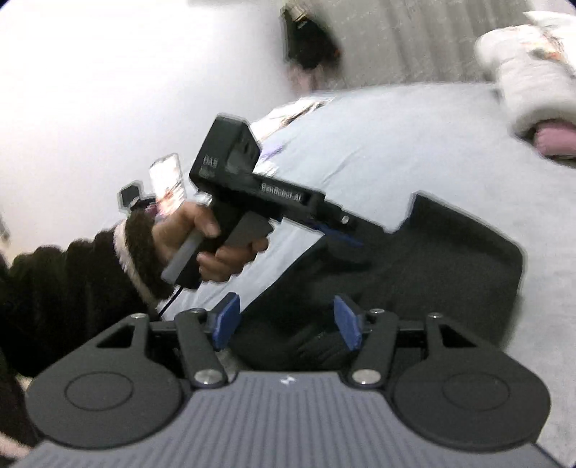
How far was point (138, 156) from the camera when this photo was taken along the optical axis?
165.8cm

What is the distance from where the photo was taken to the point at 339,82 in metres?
2.520

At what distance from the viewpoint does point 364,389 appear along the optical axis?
0.178 feet

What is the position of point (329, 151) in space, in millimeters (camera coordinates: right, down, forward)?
(125, -265, 800)

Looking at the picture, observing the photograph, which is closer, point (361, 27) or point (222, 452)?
point (222, 452)

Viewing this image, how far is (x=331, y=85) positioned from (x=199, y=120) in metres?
1.534

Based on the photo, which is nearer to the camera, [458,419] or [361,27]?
[458,419]

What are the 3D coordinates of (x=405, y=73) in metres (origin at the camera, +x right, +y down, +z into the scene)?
(1.081, -1.530, 2.004)

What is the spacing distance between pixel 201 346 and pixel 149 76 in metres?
2.190

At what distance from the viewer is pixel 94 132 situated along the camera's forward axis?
1.381 metres

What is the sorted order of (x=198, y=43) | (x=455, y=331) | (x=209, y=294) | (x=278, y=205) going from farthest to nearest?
(x=198, y=43) → (x=209, y=294) → (x=278, y=205) → (x=455, y=331)

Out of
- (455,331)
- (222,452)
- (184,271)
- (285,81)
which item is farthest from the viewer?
(285,81)

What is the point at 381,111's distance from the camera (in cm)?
101.8

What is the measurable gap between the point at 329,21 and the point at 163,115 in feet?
6.173

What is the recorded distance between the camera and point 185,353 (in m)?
0.067

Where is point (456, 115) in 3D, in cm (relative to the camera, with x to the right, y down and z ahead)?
(58.7, -42.9, 74.1)

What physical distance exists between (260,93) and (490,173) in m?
2.355

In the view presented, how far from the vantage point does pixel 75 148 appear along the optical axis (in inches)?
51.55

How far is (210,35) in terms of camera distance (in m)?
1.795

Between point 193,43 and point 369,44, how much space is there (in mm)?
1615

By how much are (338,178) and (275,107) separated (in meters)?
2.215

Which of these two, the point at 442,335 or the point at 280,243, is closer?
the point at 442,335

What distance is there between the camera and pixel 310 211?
0.205m
